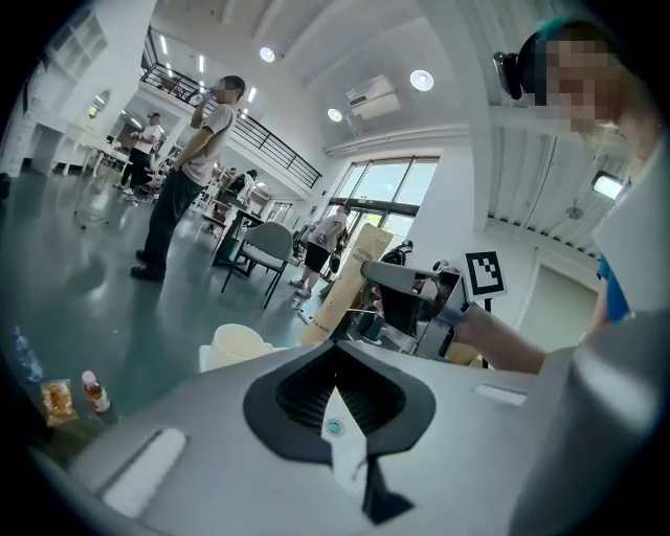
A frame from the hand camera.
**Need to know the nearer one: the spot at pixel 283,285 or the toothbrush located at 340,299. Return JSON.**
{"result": "toothbrush located at 340,299"}

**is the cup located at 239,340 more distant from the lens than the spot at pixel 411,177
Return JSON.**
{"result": false}

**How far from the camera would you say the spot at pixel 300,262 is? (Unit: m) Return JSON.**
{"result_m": 4.83}

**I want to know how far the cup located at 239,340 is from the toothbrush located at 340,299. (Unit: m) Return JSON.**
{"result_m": 0.19}

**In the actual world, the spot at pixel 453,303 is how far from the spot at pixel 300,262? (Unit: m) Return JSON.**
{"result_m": 4.82}

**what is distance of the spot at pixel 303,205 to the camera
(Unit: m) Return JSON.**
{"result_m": 6.37}

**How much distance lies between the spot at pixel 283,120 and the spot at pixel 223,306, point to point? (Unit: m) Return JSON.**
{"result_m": 6.63}

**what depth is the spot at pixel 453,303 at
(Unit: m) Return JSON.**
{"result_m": 0.15}

